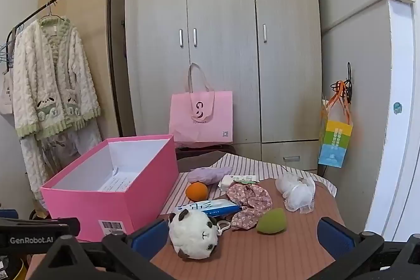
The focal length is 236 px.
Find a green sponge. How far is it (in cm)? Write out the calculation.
Pixel: (271, 222)
Edge pixels: (256, 226), (286, 218)
Apparent size = sqrt((286 - 256)**2 + (226 - 218)**2) = 31 px
Actual size ~ 5.2 cm
Depth = focal length * actual size / apparent size = 236 * 5.2 / 31 = 39.6 cm
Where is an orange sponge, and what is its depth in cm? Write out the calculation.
Pixel: (197, 191)
Edge pixels: (185, 193), (209, 189)
Apparent size = sqrt((209 - 185)**2 + (193 - 189)**2) = 24 px
Actual size ~ 5.2 cm
Depth = focal length * actual size / apparent size = 236 * 5.2 / 24 = 51.1 cm
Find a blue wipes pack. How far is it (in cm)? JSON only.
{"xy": [212, 208], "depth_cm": 40.7}
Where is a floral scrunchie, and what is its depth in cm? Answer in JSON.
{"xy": [251, 200], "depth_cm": 42.1}
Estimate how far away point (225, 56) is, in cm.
110.2
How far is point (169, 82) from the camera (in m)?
1.135
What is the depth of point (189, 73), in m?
1.125
